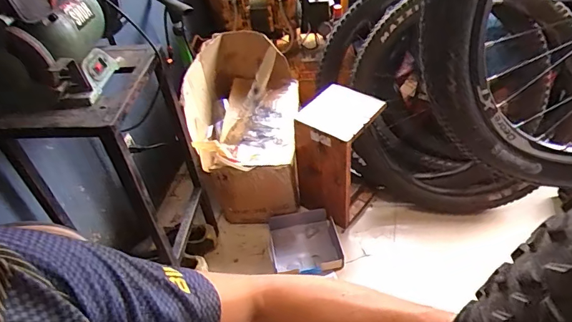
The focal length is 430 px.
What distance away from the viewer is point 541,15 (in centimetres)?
49.4

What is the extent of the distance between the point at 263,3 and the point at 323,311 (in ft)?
4.23

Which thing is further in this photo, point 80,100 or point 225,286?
point 80,100

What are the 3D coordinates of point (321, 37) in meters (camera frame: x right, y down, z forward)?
(0.131, -0.453, 1.562)

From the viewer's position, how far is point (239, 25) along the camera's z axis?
154.4 cm

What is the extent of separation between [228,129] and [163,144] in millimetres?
204

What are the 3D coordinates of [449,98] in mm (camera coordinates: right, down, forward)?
(206, -79, 540)

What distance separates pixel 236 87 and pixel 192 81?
0.872ft

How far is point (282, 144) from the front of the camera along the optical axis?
52.63 inches

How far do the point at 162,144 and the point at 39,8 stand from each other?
0.62m

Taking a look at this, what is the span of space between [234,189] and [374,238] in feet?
1.61

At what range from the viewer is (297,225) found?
1405 millimetres

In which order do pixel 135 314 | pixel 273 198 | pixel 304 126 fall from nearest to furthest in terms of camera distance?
pixel 135 314 → pixel 304 126 → pixel 273 198

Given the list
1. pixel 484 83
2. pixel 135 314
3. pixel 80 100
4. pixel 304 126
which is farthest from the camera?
pixel 304 126

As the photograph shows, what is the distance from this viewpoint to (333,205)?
1.35m

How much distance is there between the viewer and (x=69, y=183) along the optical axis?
3.489 ft

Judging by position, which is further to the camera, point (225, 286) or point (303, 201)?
point (303, 201)

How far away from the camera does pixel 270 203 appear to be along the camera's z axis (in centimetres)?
136.8

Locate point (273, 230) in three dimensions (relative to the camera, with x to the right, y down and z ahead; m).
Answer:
(-0.042, 0.229, 1.406)

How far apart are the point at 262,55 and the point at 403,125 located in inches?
20.23

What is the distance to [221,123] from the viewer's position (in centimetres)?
140.2

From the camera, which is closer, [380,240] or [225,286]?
[225,286]

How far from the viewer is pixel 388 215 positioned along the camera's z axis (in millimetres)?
1455
